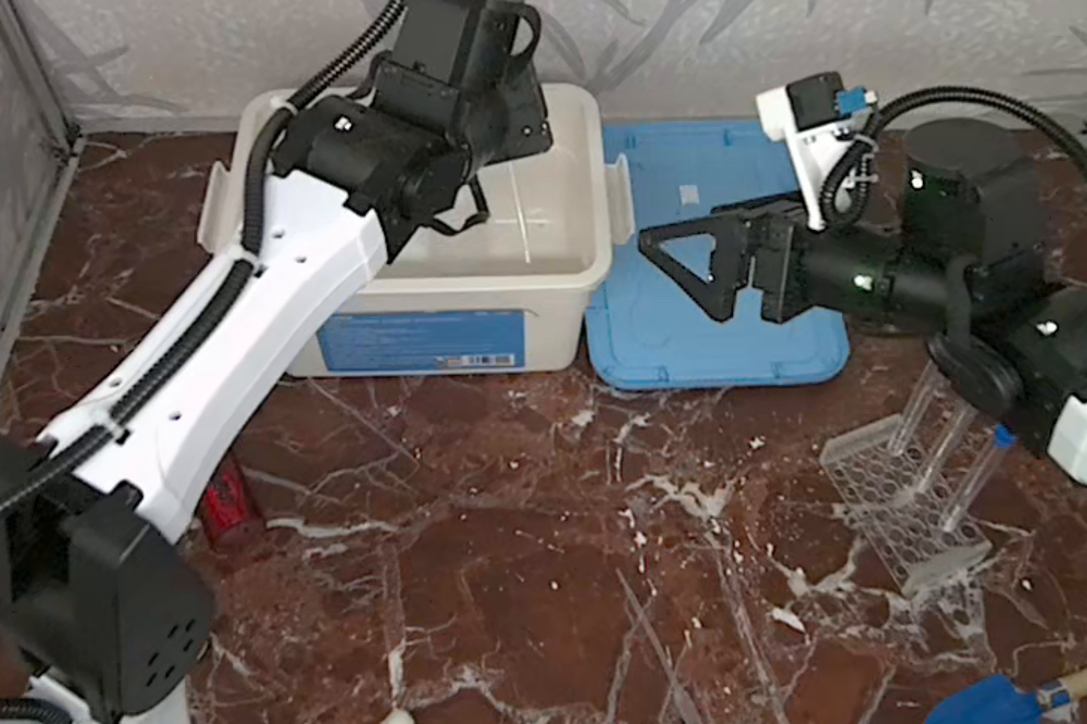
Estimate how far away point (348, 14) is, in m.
1.167
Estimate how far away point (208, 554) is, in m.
0.906
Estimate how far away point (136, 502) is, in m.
0.458
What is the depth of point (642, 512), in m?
0.947
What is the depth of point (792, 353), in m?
1.046
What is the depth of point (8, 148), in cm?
119.9
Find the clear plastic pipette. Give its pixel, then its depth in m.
(686, 705), 0.840 m
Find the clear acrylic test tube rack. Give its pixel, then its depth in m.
(917, 484), 0.938 m
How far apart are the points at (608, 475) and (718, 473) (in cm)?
9.8
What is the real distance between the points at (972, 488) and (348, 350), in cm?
53.2
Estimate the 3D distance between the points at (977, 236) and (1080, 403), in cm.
9.7
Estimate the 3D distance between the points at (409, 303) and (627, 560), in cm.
28.2
